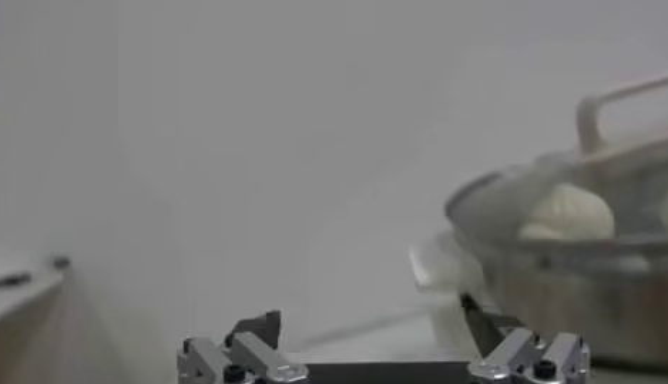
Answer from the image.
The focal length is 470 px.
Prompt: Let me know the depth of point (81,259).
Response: About 68.4 cm from the camera.

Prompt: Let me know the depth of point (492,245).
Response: About 27.4 cm from the camera.

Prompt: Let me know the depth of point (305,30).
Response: About 63.7 cm from the camera.

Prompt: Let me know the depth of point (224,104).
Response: About 65.3 cm from the camera.

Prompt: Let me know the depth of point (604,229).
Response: About 38.6 cm from the camera.

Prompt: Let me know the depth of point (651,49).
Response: About 63.1 cm from the camera.

